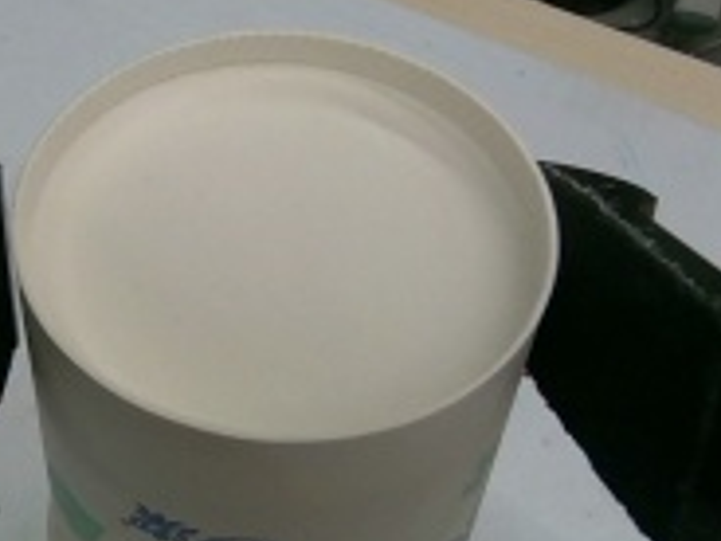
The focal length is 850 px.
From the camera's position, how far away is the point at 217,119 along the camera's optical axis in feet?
0.35

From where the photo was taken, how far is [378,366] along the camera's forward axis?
0.09 m

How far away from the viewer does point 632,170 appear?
375 millimetres

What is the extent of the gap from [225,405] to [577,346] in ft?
0.14

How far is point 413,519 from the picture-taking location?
3.67 inches

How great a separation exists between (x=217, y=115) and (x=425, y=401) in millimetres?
45

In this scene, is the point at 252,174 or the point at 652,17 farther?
the point at 652,17

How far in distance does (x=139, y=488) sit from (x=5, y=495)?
0.622ft

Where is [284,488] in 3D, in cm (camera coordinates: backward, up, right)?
(-8.2, -2.1, -0.7)

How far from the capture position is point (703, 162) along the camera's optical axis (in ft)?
1.25

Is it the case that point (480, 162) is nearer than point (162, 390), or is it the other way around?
point (162, 390)

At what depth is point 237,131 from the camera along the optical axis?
10.5cm

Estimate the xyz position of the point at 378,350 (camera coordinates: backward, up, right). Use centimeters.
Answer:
(-9.0, -0.8, 0.1)

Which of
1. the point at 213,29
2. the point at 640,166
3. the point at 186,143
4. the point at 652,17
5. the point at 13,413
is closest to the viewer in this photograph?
the point at 186,143

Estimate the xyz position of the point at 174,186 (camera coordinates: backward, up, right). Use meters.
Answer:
(-0.098, 0.010, -0.022)

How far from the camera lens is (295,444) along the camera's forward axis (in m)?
0.08

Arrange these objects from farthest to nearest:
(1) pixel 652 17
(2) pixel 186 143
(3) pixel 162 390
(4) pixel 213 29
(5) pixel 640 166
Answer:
(1) pixel 652 17 > (4) pixel 213 29 > (5) pixel 640 166 > (2) pixel 186 143 > (3) pixel 162 390

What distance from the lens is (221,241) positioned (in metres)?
0.10

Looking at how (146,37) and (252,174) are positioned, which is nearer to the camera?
(252,174)

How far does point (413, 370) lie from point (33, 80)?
0.34 metres

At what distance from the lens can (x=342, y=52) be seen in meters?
0.11

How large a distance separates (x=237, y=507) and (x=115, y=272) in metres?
0.03

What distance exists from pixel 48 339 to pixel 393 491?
3.8 cm
